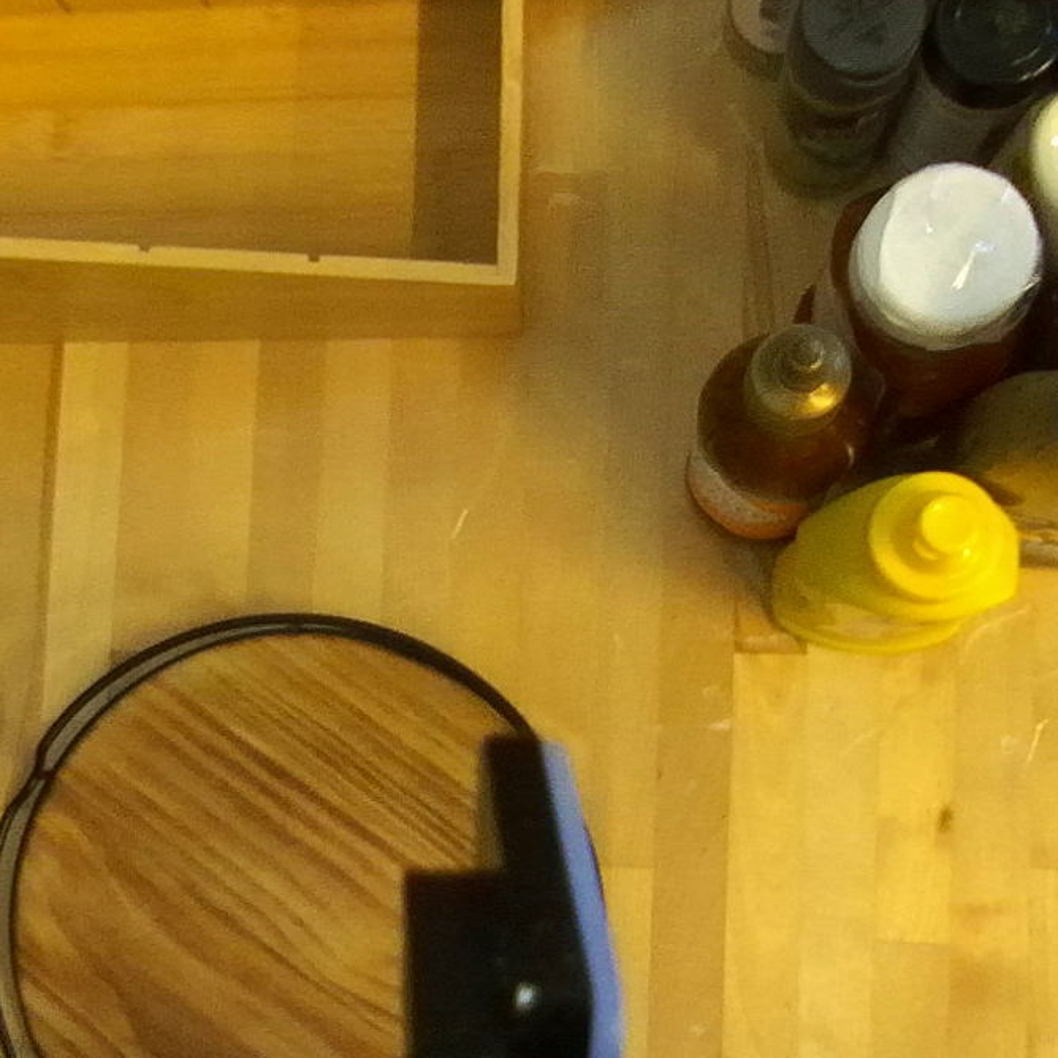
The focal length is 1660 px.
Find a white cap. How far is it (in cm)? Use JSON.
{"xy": [951, 233], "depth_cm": 51.1}
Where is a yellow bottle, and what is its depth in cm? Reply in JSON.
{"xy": [898, 559], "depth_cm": 51.7}
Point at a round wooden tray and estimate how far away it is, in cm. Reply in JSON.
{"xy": [254, 780], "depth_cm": 65.4}
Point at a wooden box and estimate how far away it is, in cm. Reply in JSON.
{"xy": [138, 121], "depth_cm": 70.1}
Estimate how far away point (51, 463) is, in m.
0.704
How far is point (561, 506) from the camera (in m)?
0.671
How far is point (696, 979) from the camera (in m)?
0.648
